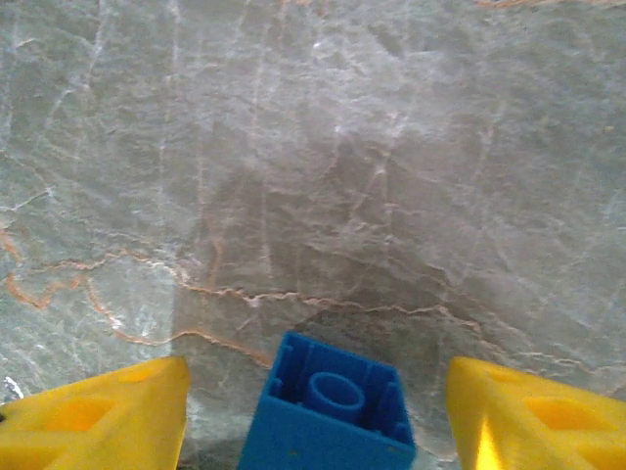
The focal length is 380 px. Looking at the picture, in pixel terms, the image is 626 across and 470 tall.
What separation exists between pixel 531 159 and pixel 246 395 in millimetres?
97

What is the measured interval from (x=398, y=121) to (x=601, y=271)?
0.206 ft

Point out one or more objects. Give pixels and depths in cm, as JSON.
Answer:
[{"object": "blue lego", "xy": [329, 407], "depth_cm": 7.7}]

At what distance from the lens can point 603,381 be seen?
0.10m

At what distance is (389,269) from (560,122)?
54 millimetres

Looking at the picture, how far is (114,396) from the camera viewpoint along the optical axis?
0.231 feet

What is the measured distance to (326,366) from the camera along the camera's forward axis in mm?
92

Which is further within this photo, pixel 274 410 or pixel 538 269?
pixel 538 269

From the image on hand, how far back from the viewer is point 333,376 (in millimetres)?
86

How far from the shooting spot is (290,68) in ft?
0.31

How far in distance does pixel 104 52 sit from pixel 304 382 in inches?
3.79

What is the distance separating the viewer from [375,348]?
0.10m

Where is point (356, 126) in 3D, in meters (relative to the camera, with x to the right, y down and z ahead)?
(0.010, -0.026, 0.094)

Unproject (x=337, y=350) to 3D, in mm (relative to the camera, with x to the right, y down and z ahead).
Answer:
(5, 29, 94)

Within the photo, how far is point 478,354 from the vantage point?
100 millimetres

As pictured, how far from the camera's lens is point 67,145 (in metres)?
0.10
